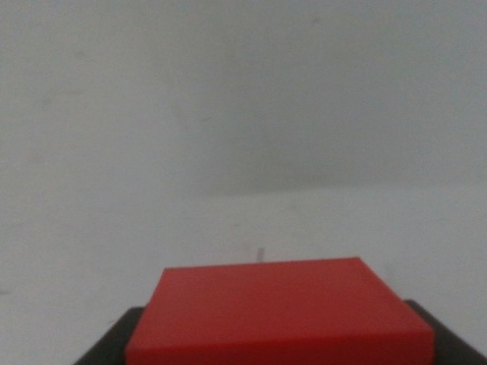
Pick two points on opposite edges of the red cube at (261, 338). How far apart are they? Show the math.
Real span ~ 5.5 cm
Edge pixels: (131, 338), (432, 338)
Span in the image = 432 - 131 = 301 px
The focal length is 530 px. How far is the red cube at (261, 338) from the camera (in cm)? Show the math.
Distance from the camera = focal length * real span / span in the image = 530 * 5.5 / 301 = 9.7 cm
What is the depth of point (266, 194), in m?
0.190
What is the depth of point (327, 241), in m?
0.194
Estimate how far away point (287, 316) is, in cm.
11.5
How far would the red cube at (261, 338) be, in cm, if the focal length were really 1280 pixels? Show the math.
Distance from the camera = focal length * real span / span in the image = 1280 * 5.5 / 301 = 23.4 cm
